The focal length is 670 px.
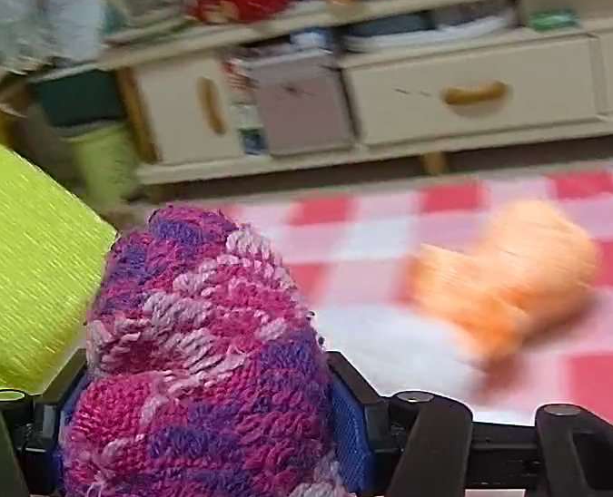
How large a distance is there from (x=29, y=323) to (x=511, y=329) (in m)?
0.222

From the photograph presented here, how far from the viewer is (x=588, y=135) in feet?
4.286

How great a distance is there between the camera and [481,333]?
0.309 m

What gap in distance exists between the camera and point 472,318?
0.309 meters

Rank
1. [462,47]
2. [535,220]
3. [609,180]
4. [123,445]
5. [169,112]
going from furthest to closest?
[169,112] → [462,47] → [609,180] → [535,220] → [123,445]

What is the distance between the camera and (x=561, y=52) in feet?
4.082

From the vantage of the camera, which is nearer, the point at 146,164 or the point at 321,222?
the point at 321,222

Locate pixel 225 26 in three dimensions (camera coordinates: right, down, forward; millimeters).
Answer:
(-173, -492, 1442)

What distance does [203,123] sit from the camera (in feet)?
5.220

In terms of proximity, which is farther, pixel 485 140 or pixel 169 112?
pixel 169 112

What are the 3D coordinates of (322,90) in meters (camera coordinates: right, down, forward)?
(0.038, -0.336, 1.420)

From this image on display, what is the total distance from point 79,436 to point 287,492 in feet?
0.110

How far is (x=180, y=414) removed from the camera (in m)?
0.099

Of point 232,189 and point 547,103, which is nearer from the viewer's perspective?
point 547,103

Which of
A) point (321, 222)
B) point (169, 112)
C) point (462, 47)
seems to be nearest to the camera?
point (321, 222)

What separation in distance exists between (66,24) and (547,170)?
1.331 m

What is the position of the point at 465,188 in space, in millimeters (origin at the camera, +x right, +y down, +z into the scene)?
(124, -45, 516)

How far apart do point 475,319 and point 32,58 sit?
1659 mm

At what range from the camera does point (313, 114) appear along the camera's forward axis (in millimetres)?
1460

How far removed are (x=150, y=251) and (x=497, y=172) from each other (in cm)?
137.2

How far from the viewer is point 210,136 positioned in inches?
63.11

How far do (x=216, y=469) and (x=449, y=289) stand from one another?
239 mm

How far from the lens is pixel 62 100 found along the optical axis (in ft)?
5.694
